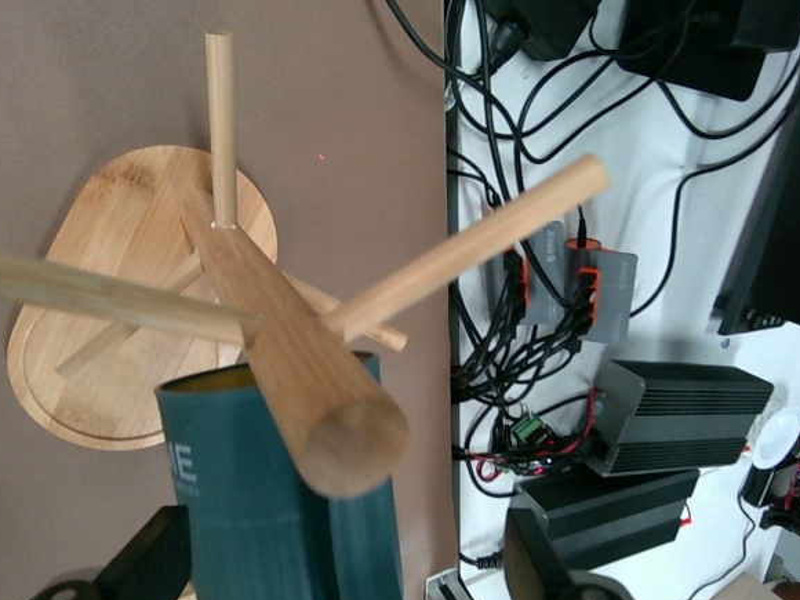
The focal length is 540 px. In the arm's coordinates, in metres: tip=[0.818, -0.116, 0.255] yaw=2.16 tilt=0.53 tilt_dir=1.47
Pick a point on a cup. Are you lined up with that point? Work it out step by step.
Cup: at (282, 538)
Where the gripper would land: (347, 539)
Offset right in the picture ≈ -0.020 m
Offset up in the picture ≈ 0.011 m
Picture right, in the arm's axes = (cos(yaw), sin(yaw)) = (cos(2.16), sin(2.16)) = (-0.556, 0.831)
Picture up, in the arm's axes = (-sin(yaw), cos(yaw)) = (-0.831, -0.556)
Move = offset right · picture right + offset up · picture up = -0.020 · (-0.556, 0.831) + 0.011 · (-0.831, -0.556) = (0.002, -0.023) m
Target = tip + move = (0.818, -0.116) + (0.002, -0.023) = (0.820, -0.139) m
Length of the move = √(0.002² + (-0.023)²) = 0.023 m
Lined up (within 0.02 m)? 0.023 ≥ 0.02, so no
